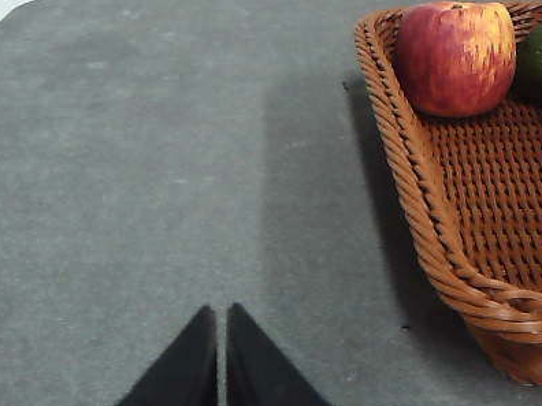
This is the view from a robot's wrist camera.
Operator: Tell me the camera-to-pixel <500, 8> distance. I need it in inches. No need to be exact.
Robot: The depth is 15 inches.
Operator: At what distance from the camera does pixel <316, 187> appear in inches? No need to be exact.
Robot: The depth is 14 inches.
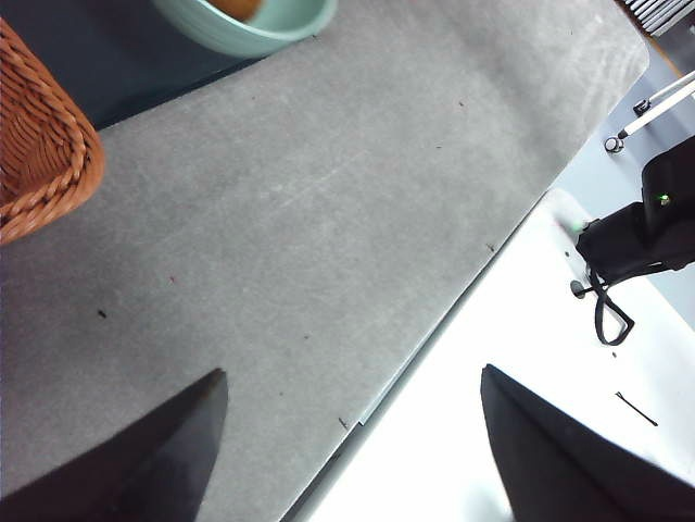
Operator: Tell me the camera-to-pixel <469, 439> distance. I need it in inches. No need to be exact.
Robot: The depth is 14 inches.
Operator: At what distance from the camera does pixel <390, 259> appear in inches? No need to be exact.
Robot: The depth is 15 inches.
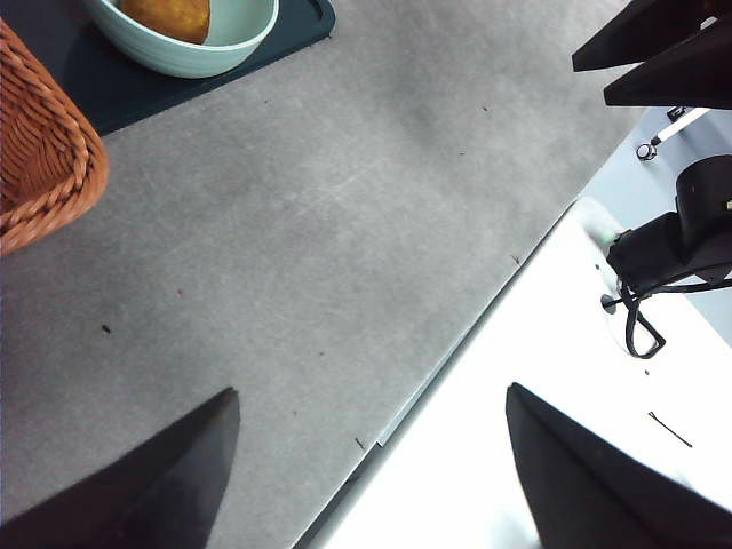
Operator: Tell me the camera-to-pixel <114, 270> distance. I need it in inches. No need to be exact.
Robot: The depth is 11 inches.
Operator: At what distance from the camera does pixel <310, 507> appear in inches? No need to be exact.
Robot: The depth is 12 inches.
